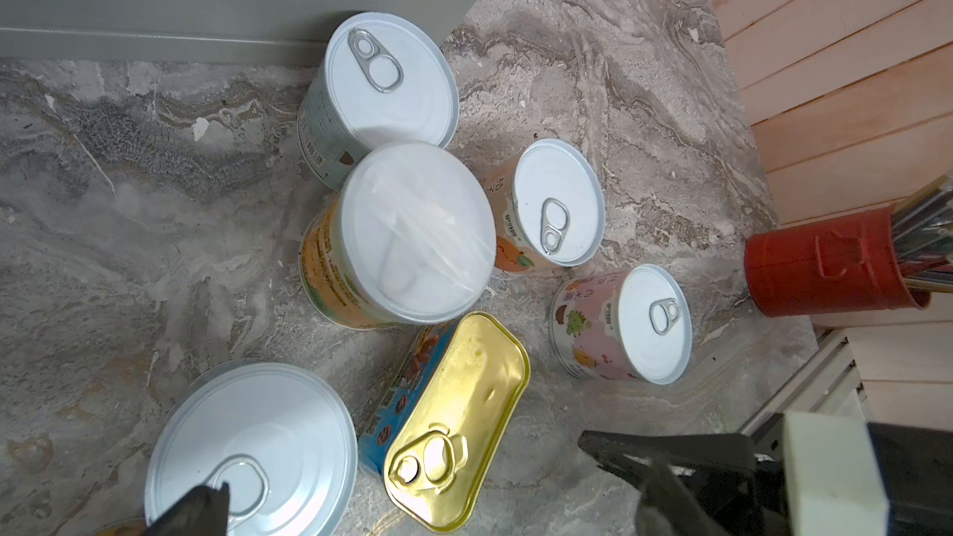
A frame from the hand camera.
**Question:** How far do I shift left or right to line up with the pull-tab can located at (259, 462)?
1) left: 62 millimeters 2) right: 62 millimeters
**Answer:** 1) left: 62 millimeters

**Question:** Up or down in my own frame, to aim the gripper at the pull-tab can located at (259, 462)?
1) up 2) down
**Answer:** 2) down

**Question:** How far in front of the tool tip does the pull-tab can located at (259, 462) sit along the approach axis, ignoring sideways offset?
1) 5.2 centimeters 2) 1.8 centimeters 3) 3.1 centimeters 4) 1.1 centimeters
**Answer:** 1) 5.2 centimeters

